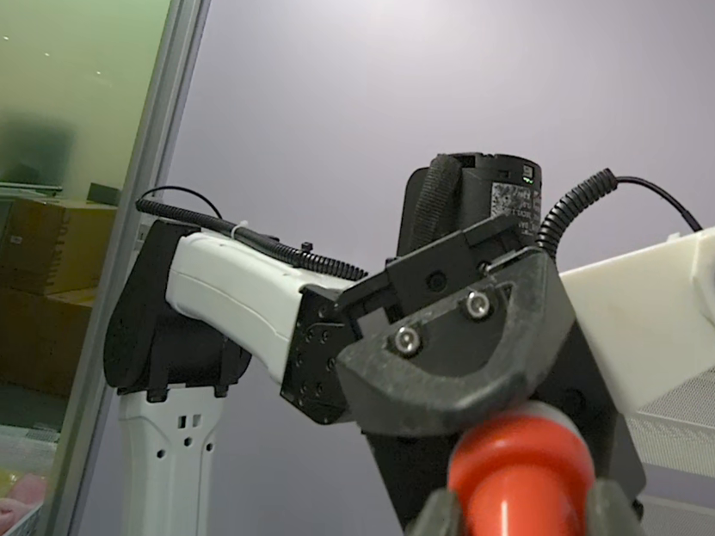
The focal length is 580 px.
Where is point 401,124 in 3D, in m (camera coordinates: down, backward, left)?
(-0.171, -0.734, -0.058)

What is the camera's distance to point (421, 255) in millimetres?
182

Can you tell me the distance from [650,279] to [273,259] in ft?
1.00

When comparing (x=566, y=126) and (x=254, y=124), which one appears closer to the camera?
(x=566, y=126)

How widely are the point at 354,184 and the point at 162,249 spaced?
30.7 centimetres

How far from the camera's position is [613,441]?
0.14 meters

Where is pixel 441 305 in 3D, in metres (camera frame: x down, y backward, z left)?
(0.010, -0.165, -0.025)

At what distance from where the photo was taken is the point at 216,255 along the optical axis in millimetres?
454

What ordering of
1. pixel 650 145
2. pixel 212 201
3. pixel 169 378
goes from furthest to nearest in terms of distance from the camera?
pixel 212 201 → pixel 650 145 → pixel 169 378

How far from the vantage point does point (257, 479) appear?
81.7 centimetres

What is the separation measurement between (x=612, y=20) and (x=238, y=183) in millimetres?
513

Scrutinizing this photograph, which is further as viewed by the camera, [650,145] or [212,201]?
[212,201]

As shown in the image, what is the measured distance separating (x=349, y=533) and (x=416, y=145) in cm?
45.6

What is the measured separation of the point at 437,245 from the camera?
182mm

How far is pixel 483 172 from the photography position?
25.1 cm

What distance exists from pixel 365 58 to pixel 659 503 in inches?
24.94

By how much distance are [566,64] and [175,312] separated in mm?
509

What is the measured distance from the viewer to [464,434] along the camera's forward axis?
108 mm

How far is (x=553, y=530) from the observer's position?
0.280 ft

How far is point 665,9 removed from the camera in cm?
64.8

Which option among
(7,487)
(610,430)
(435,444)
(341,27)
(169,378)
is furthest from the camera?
(7,487)

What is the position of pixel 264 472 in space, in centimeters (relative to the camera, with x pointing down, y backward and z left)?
(23.0, -81.4, 10.0)

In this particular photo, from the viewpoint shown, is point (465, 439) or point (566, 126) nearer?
point (465, 439)
